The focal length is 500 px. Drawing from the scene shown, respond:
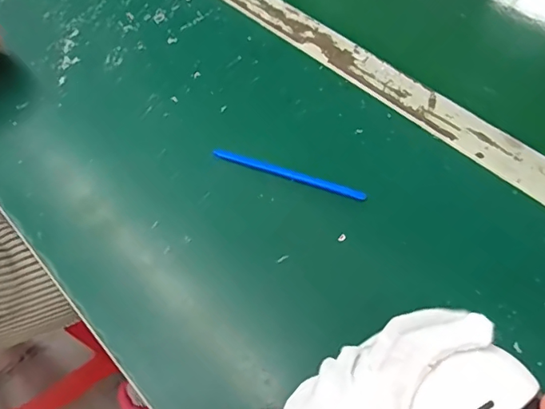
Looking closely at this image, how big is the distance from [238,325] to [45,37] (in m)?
0.396

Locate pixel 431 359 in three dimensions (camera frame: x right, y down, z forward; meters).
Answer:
(0.076, 0.074, 0.238)

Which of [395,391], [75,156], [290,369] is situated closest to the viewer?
[395,391]

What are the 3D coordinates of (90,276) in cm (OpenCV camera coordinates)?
(-13.6, 5.4, 37.0)

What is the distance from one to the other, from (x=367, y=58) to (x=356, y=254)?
0.212 meters

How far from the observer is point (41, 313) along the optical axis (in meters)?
0.655

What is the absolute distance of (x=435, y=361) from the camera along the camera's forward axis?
23.9 centimetres

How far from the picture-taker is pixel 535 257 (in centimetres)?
34.9

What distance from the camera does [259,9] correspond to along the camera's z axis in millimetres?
532

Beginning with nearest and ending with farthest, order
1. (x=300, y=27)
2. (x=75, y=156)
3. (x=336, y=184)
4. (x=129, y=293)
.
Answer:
(x=129, y=293) → (x=336, y=184) → (x=75, y=156) → (x=300, y=27)

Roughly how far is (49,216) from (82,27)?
24.7 cm

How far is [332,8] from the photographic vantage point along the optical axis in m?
1.336

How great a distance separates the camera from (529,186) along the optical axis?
1.255 feet

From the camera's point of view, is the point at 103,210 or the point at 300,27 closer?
the point at 103,210

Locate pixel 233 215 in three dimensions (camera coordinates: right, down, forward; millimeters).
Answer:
(-30, 8, 389)

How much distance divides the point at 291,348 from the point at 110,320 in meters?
0.130

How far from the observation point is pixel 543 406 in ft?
0.747

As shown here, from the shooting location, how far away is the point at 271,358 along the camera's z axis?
0.328 meters

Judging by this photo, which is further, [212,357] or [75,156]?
[75,156]

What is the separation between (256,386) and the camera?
0.318m

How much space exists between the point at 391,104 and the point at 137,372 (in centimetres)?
30.2

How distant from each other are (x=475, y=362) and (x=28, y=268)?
55.2 cm

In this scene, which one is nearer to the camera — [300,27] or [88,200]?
[88,200]
